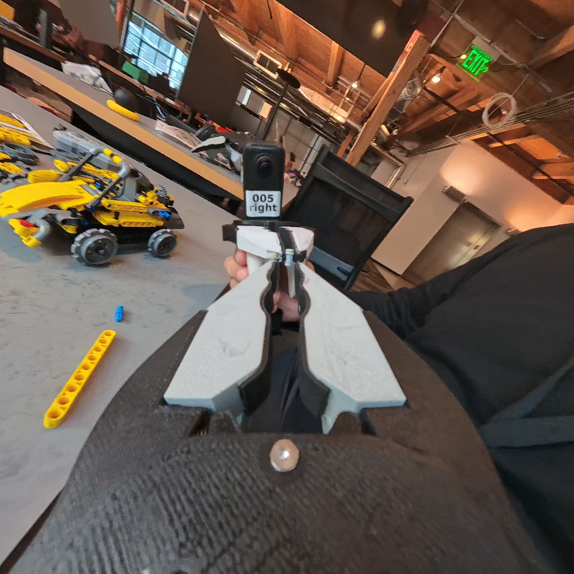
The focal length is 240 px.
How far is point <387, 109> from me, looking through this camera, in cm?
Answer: 326.3 centimeters.
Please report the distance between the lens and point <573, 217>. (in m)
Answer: 4.870 meters.
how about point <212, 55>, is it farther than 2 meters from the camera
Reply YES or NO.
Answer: NO.
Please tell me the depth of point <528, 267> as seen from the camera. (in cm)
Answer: 26.9 centimeters.
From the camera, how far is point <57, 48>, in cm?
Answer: 303.5 centimeters.
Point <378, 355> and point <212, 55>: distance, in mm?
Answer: 1547 millimeters.
